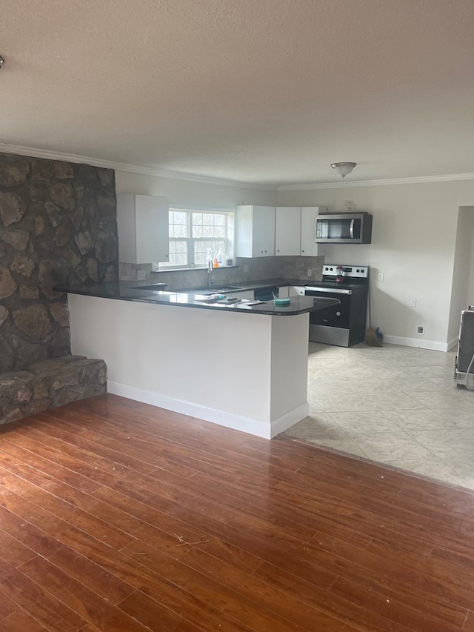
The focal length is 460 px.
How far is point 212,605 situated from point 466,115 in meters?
3.01

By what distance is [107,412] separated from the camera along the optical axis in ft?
13.0

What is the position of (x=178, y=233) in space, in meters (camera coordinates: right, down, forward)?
(-0.75, -1.04, 5.83)

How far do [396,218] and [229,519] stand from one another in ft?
16.6

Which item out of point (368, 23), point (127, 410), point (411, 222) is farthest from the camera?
point (411, 222)

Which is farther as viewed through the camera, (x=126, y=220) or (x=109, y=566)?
(x=126, y=220)

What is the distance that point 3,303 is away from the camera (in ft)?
13.4

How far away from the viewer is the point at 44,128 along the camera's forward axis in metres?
3.30

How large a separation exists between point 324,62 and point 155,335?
8.77 ft

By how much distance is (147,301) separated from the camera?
378cm

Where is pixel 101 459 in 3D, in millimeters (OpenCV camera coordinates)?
(-914, 967, 3098)

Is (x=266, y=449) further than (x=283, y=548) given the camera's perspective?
Yes

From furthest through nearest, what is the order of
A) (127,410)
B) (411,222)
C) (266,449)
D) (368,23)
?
1. (411,222)
2. (127,410)
3. (266,449)
4. (368,23)

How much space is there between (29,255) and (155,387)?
5.47 feet

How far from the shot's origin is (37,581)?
6.58ft

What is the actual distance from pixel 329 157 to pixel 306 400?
90.5 inches

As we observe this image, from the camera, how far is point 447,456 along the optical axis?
3.18 m

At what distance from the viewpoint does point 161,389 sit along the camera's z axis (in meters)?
4.09

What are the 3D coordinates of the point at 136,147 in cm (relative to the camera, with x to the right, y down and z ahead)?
(-86, -144, 393)

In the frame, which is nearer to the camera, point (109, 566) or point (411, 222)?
point (109, 566)

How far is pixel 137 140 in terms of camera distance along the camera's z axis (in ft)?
12.0

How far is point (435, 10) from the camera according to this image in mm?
1531

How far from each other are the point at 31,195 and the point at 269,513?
3390mm
